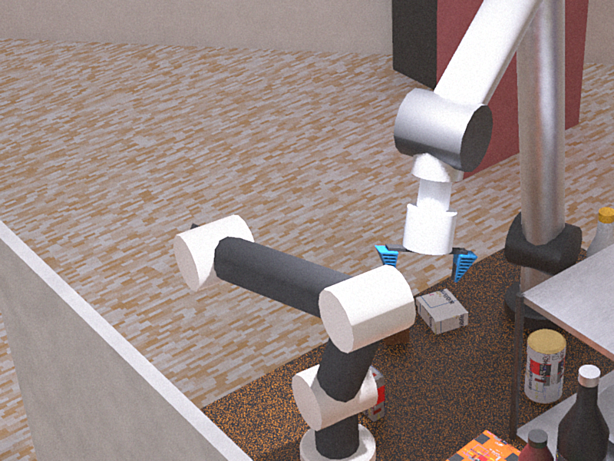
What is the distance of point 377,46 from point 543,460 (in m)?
3.316

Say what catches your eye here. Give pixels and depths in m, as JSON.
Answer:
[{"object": "can", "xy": [545, 366], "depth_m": 2.098}]

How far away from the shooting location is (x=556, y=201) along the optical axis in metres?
2.173

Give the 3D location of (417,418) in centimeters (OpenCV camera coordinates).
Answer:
(19.4, 33.0, 213.8)

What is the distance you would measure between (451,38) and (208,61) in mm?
1454

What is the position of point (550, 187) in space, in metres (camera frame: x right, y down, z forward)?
(0.430, -0.077, 2.145)

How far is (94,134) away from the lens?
456.4cm

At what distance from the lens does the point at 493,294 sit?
7.946 ft

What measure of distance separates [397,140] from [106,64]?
3442mm

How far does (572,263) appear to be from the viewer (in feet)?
7.481

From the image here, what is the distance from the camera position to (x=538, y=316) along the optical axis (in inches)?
90.60

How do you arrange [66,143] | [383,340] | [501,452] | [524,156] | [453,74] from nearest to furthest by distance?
[453,74] < [501,452] < [524,156] < [383,340] < [66,143]

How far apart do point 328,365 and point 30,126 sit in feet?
10.003

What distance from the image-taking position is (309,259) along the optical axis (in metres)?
3.818

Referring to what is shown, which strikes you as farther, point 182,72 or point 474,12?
point 182,72

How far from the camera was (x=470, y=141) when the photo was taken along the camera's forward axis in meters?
1.765

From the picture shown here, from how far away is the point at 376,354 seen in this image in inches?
90.09

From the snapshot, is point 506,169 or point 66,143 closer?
point 506,169
